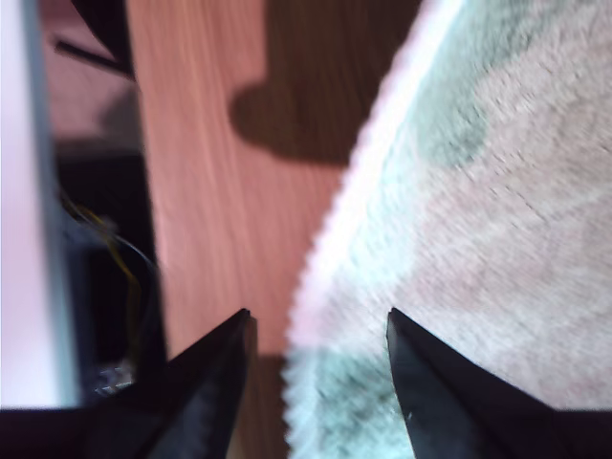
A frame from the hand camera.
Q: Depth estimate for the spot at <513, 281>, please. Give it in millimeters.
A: 162 millimeters
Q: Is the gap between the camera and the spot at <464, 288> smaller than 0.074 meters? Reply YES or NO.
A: NO
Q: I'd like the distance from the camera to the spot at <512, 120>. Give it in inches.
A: 6.9 inches
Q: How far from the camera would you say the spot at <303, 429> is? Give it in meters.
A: 0.140 meters
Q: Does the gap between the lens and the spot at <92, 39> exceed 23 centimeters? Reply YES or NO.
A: NO
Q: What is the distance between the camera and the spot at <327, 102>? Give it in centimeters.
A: 16.4 centimeters
